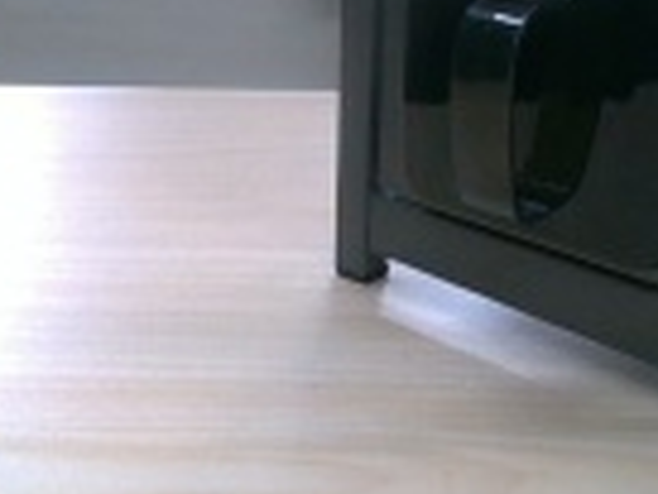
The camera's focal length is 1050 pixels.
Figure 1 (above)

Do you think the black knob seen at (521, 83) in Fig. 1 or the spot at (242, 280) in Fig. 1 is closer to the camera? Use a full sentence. Between the black knob seen at (521, 83) in Fig. 1 and the spot at (242, 280) in Fig. 1, the one that comes first in depth is the black knob seen at (521, 83) in Fig. 1.
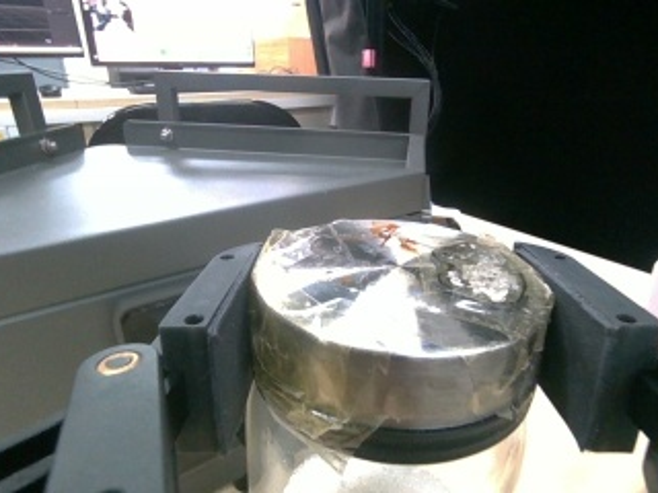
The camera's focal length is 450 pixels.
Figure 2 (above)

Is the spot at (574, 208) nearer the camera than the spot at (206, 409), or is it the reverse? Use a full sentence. Of the two, the spot at (574, 208) and the spot at (206, 409), the one nearest the camera is the spot at (206, 409).
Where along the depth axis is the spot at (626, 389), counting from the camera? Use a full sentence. The distance from the camera to the spot at (626, 389) is 2.8 in.
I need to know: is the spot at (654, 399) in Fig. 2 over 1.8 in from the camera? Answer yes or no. Yes.
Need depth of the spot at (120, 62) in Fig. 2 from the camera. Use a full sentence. The camera is separated from the spot at (120, 62) in Fig. 2 by 63.7 in.
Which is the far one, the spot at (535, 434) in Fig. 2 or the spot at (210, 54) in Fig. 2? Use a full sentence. Between the spot at (210, 54) in Fig. 2 and the spot at (535, 434) in Fig. 2, the one that lies farther from the camera is the spot at (210, 54) in Fig. 2.
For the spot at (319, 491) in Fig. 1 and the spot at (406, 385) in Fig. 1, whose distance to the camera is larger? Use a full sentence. Of the spot at (319, 491) in Fig. 1 and the spot at (406, 385) in Fig. 1, the camera is farther from the spot at (406, 385) in Fig. 1.
